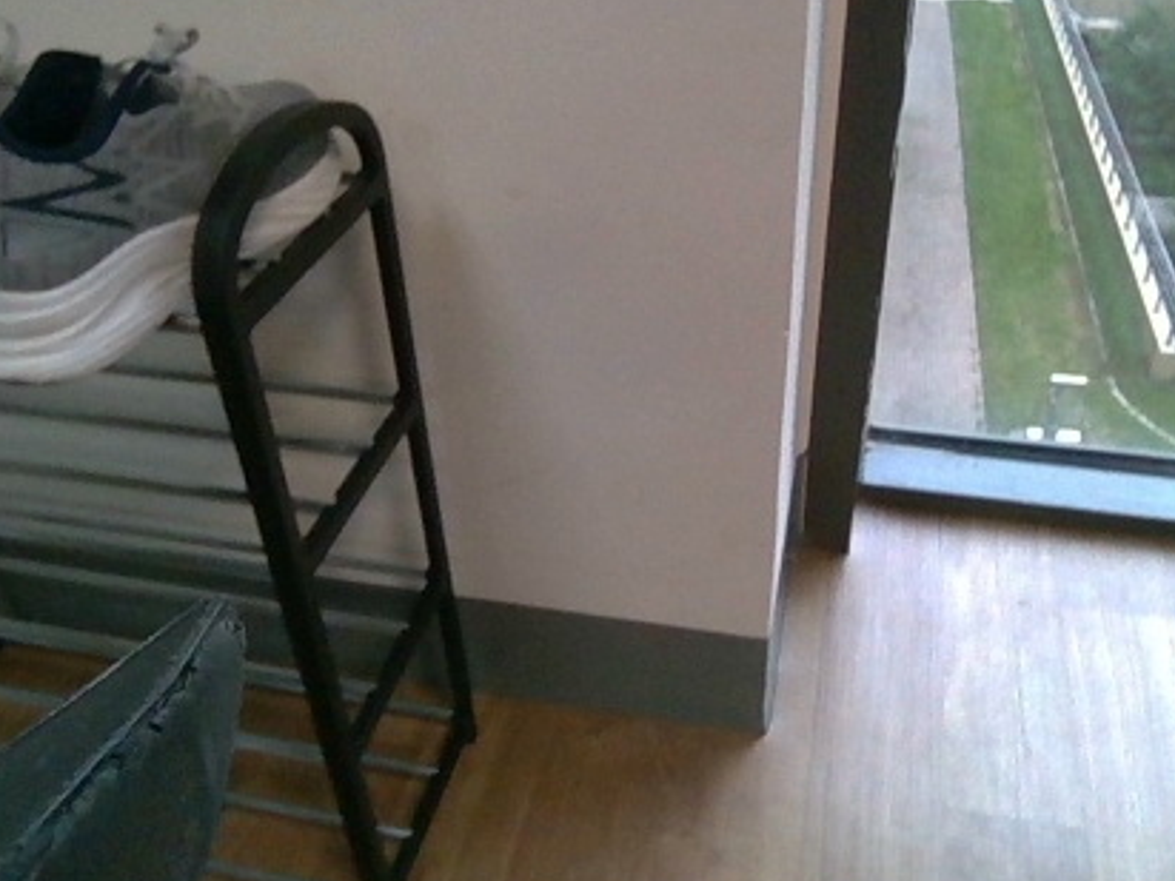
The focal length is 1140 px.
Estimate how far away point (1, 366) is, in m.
0.509
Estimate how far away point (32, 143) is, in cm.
49.5
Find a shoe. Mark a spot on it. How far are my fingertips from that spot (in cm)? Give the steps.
Where the fingertips would meet: at (711, 639), depth ≈ 10.0 cm
Shoe: at (61, 198), depth ≈ 49.1 cm
Forward = object depth - fingertip depth = 49.1 - 10.0 = 39.1 cm
Right of the fingertips ≈ -25.2 cm
Down from the fingertips ≈ -10.3 cm
Distance = sqrt(forward^2 + right^2 + down^2) = sqrt(39.1^2 + (-25.2)^2 + (-10.3)^2) = 47.6 cm
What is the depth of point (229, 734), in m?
0.097
